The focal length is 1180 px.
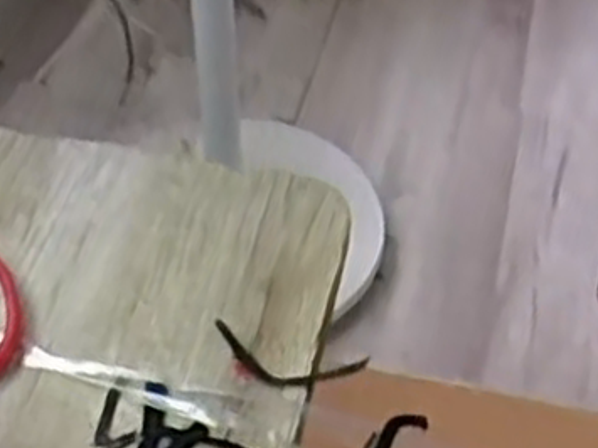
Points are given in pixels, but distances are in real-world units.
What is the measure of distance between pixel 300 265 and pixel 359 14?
1.19 metres

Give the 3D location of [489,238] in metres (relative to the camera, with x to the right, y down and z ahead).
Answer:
(0.224, 0.017, 1.382)

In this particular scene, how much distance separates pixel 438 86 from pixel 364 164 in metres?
0.21

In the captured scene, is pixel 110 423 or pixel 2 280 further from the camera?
pixel 2 280

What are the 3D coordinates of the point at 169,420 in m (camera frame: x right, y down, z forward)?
(-0.057, 0.088, 0.541)

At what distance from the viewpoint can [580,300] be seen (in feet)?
4.35

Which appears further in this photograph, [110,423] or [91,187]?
[91,187]

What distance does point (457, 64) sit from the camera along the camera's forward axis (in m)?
1.59

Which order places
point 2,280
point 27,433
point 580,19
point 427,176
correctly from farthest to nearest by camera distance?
point 580,19, point 427,176, point 2,280, point 27,433

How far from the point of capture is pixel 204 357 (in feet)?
1.86

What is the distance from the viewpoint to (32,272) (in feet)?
1.99

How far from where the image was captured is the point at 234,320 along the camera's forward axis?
0.59 m

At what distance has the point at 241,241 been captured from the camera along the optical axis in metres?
0.62

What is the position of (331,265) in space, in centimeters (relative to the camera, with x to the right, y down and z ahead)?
(1.7, 2.1, 61.5)

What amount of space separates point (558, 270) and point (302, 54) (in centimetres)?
49.4

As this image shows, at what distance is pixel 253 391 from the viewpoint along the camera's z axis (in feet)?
1.80

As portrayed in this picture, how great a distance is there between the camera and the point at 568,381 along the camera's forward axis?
125.8 cm

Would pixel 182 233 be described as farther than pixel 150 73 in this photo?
No

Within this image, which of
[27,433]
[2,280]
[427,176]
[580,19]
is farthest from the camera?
[580,19]

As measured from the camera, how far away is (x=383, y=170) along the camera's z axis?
1400 millimetres

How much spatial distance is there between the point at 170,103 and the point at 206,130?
361mm

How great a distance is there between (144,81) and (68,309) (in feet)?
3.47

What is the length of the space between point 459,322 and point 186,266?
72.9cm
